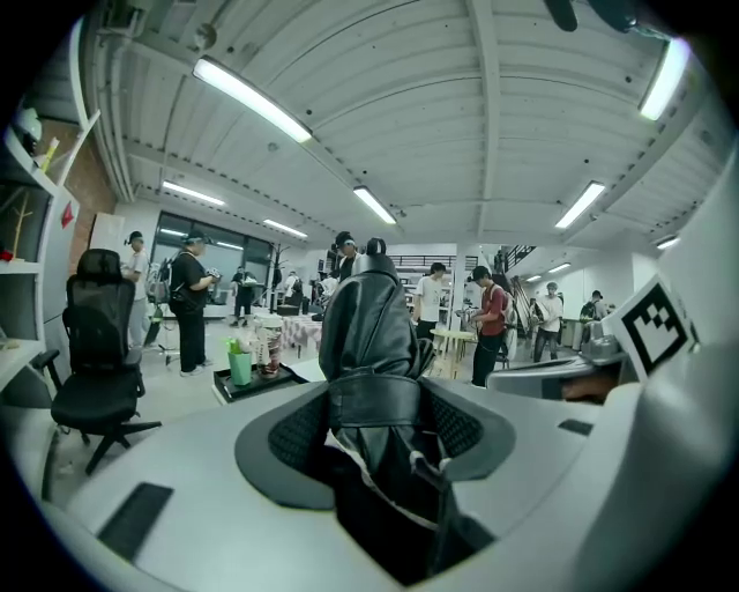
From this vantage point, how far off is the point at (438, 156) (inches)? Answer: 69.6 in
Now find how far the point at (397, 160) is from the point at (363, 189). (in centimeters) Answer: 60.8 cm
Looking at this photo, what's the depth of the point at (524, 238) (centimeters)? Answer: 306.3 cm
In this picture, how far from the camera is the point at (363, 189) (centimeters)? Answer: 217.2 cm
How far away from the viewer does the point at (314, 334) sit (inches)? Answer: 51.0 in
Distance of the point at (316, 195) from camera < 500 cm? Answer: yes
